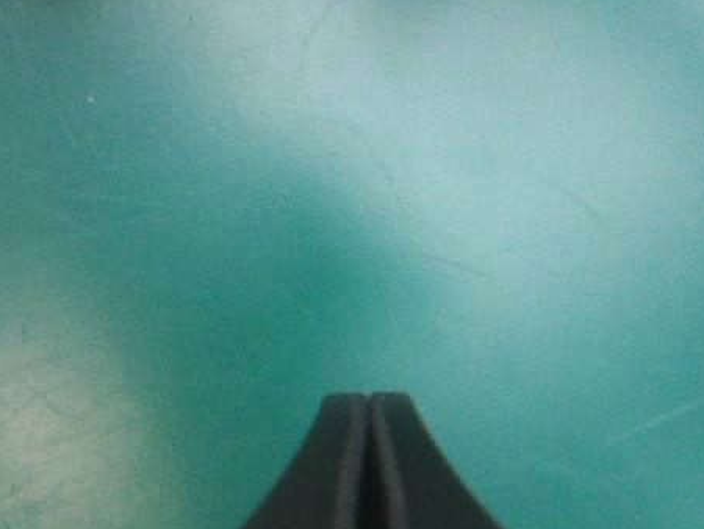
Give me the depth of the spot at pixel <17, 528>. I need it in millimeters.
267 mm.

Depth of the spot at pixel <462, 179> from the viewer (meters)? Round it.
About 0.26 m.

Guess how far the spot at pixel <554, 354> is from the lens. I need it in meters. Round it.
The camera is 0.27 m from the spot at pixel <554, 354>.

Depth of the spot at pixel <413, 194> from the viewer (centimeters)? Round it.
Approximately 26 cm.

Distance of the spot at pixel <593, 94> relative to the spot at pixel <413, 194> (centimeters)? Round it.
Straight line: 7 cm.

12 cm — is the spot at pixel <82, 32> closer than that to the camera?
no

